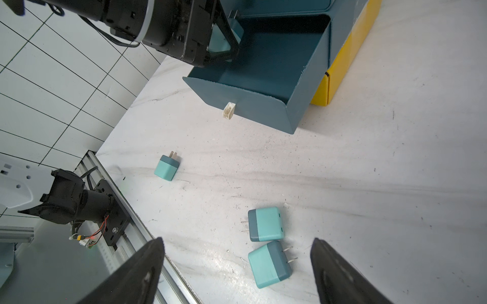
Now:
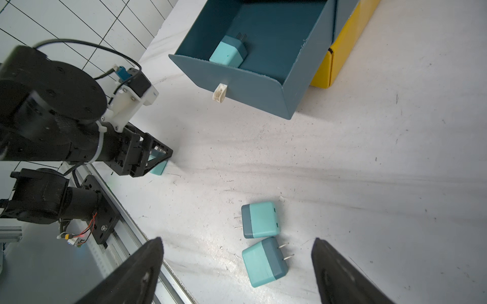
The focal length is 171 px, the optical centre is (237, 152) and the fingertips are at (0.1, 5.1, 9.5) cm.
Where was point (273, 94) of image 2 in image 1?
[277, 112]
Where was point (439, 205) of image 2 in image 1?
[435, 213]
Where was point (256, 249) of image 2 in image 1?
[261, 252]
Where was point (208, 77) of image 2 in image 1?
[217, 97]
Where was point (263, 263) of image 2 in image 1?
[268, 265]
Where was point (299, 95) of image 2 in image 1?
[301, 112]
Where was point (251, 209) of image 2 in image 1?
[258, 213]
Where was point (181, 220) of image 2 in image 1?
[189, 224]
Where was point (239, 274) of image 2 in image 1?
[245, 277]
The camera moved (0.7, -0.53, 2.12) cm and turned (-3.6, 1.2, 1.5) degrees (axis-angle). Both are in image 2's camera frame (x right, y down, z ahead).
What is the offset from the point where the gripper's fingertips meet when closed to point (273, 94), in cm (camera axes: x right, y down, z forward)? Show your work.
Match in image 1: (277, 112)
Lens distortion: small
With the camera's turn undone = (277, 112) rotated by (3.6, -1.2, -1.5) degrees = (273, 100)
Disparity in y = 100 - 94 = 6 px, too small to triangulate
Depth ≈ 16.9 cm
Right of the camera ≈ 3.6 cm
Down from the camera ≈ -5.4 cm
From the fingertips = (right, down, depth) - fingertips = (3.6, -5.4, 16.9) - (0.1, 5.1, 9.5) = (3.5, -10.5, 7.4) cm
Between the fingers? no
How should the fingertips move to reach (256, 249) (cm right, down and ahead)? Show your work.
Match in image 1: (261, 252)
Lens distortion: small
With the camera's turn undone = (261, 252) rotated by (3.6, -1.2, -1.5) degrees = (259, 237)
Disparity in y = 237 - 249 = -12 px
Pixels from centre = 237 - 152 = 85 px
Depth = (focal length × move down - pixels from centre × move ahead) / disparity = (171 × (-0.53) - 85 × 2.12) / (-12) = (-90.63 - 180.2) / (-12) = -270.83 / (-12) = 22.6 cm
Right of the camera ≈ 2.5 cm
Down from the camera ≈ 12.1 cm
From the fingertips = (right, down, depth) - fingertips = (2.5, 12.1, 22.6) - (0.1, 5.1, 9.5) = (2.4, 7.0, 13.1) cm
Between the fingers? no
